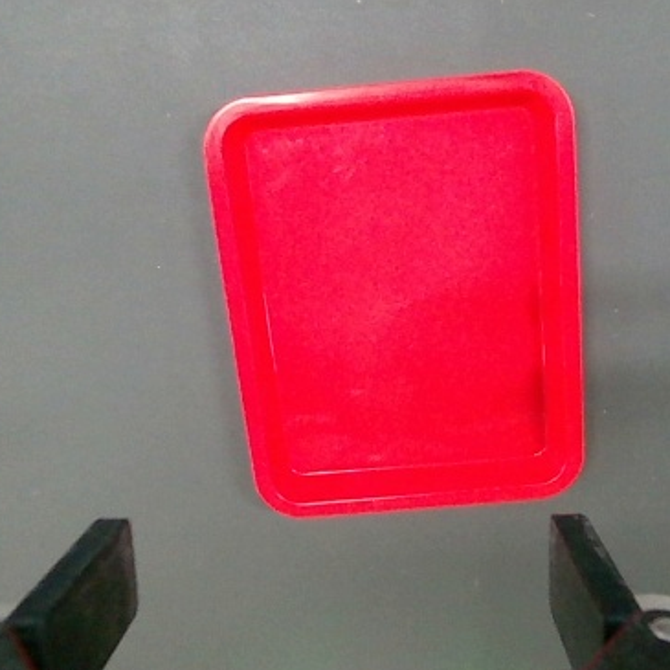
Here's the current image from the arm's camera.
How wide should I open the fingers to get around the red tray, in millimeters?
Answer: 266 millimetres.
